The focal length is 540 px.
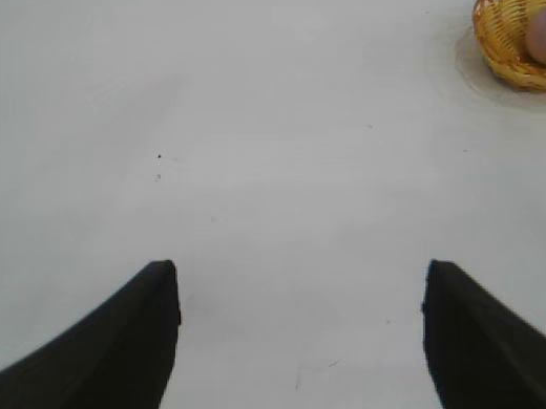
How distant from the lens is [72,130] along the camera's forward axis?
47.7 centimetres

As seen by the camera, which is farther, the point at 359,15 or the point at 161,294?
the point at 359,15

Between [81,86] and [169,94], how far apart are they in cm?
8.4

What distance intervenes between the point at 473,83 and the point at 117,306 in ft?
1.448

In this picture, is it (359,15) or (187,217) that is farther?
(359,15)

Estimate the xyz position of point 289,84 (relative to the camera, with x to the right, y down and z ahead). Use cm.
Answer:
(1.5, -10.9, 48.9)

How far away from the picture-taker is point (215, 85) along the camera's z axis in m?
0.495

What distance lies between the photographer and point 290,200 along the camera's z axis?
0.420 metres

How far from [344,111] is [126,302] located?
388 millimetres

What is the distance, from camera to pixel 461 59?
1.599 feet

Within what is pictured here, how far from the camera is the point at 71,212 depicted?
0.431 m

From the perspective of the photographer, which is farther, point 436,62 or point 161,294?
point 436,62

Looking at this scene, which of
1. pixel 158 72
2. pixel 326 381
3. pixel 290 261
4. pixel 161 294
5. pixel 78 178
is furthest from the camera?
pixel 158 72

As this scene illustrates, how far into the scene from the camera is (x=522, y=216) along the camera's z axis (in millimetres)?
394

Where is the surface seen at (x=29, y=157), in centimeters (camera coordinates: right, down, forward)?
(-20.1, -3.9, 46.3)

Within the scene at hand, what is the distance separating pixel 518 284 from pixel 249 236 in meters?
0.191

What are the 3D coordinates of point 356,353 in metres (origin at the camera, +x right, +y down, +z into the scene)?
(0.054, 0.096, 0.353)

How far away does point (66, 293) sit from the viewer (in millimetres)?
396

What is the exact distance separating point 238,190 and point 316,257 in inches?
3.36

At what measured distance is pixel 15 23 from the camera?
1.847 feet

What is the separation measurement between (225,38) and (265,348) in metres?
0.310

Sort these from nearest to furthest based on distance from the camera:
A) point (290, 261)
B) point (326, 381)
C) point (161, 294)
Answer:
point (161, 294) → point (326, 381) → point (290, 261)

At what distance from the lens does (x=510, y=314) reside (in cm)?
9.6
